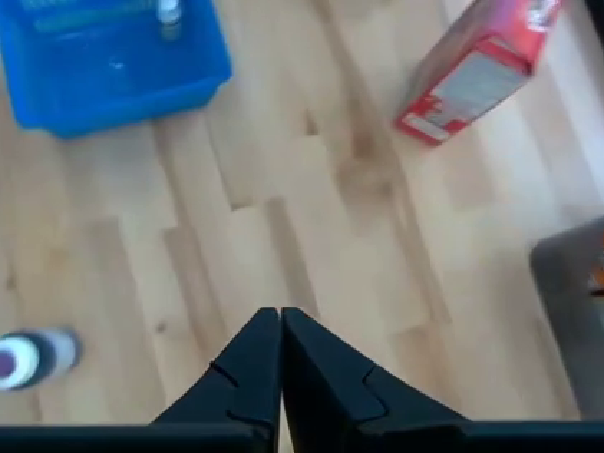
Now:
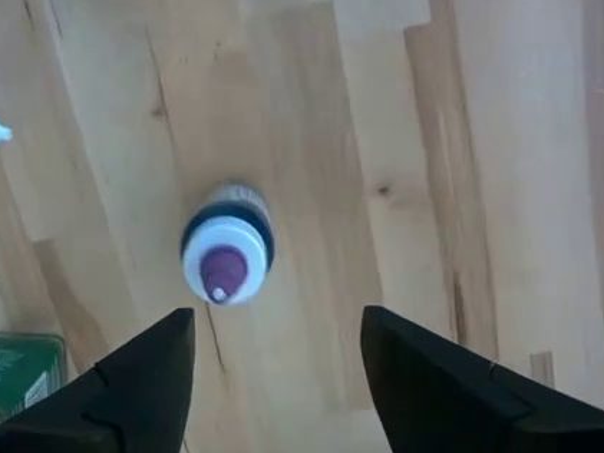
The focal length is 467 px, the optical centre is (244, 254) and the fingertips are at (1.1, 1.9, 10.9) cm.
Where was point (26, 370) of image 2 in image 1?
out of view
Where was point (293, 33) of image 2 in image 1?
[98, 239]
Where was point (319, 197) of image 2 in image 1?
[117, 334]
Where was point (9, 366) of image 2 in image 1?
out of view
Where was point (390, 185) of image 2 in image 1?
[165, 326]
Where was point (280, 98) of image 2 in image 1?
[89, 274]
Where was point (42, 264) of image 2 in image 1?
out of view
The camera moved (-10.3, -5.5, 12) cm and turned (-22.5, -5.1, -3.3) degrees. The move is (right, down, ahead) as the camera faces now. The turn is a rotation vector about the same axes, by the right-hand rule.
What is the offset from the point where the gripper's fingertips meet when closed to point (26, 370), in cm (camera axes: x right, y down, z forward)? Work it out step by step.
In image 1: out of view, so can't triangulate
Estimated depth ≈ 22.8 cm
Right of the camera = (x - centre x) × depth / focal length = (26 - 244) × 22.8 / 467 = -10.6 cm
Down from the camera = (y - centre y) × depth / focal length = (370 - 254) × 22.8 / 467 = 5.7 cm
Offset = (right, down, depth) - fingertips = (-10.6, 5.7, 22.8) - (1.1, 1.9, 10.9) = (-11.7, 3.8, 11.9) cm
Between the fingers? no
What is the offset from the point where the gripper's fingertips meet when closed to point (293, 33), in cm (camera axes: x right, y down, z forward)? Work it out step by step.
In image 1: (98, 239)
Lens distortion: small
Without the rotation = (98, 239) rotated by (22.5, 5.1, 3.3) degrees = (138, 37)
Parallax in x = 138 - 293 = -155 px
Pixels from centre = 138 - 244 = -106 px
Depth = (focal length × move right - pixels from centre × move ahead) / parallax = (467 × (-10.3) - (-106) × 12) / (-155) = (-4810.1 - (-1272)) / (-155) = -3538.1 / (-155) = 22.8 cm
Right of the camera = (x - centre x) × depth / focal length = (293 - 244) × 22.8 / 467 = 2.4 cm
Down from the camera = (y - centre y) × depth / focal length = (33 - 254) × 22.8 / 467 = -10.8 cm
Offset = (right, down, depth) - fingertips = (2.4, -10.8, 22.8) - (1.1, 1.9, 10.9) = (1.3, -12.7, 11.9) cm
Between the fingers? no
